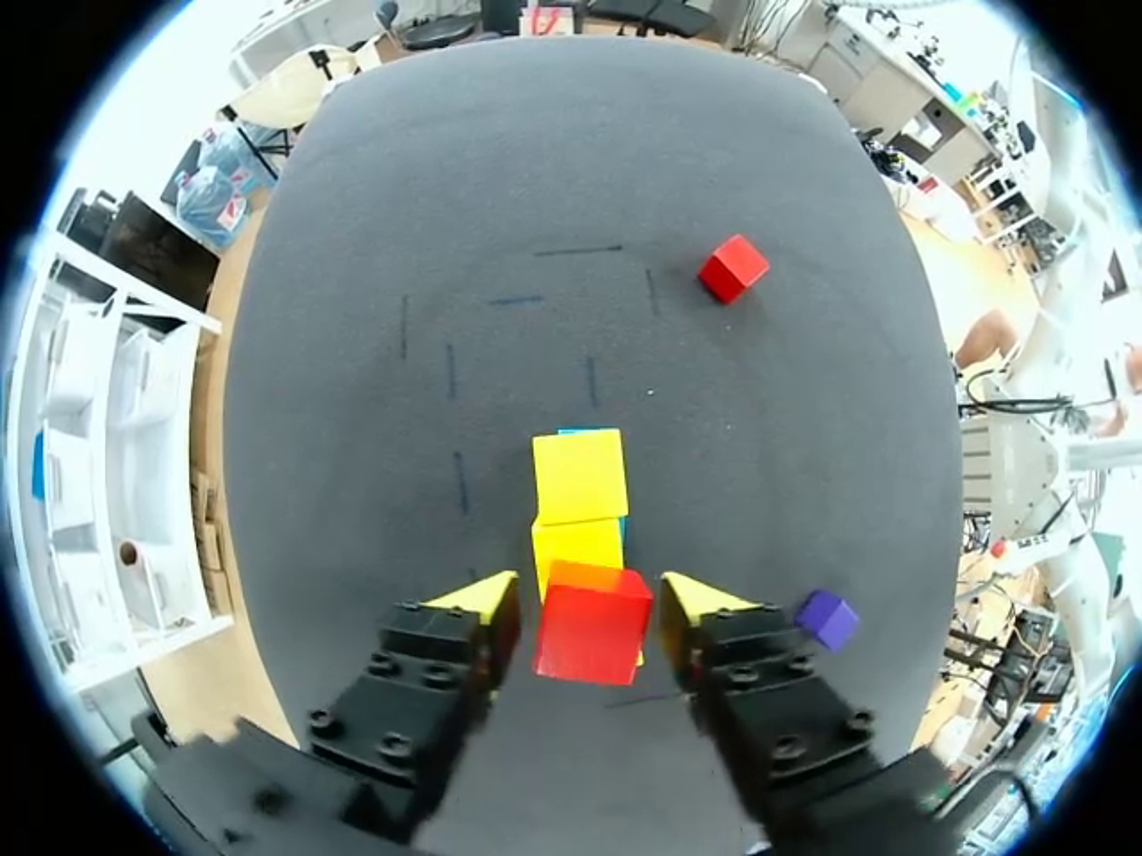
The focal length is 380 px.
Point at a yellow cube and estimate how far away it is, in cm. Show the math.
Pixel: (580, 480)
Opposite edges: (537, 481), (624, 472)
Size in pixels = sqrt((624 - 537)^2 + (481 - 472)^2) = 87 px
Actual size: about 3.0 cm
Distance from the camera = focal length * actual size / size in pixels = 380 * 3.0 / 87 = 13.1 cm
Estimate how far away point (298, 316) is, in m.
0.21
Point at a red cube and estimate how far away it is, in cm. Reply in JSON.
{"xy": [736, 266], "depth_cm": 20.2}
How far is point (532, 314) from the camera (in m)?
0.22
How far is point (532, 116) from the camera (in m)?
0.24
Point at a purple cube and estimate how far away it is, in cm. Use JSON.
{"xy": [827, 616], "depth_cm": 19.2}
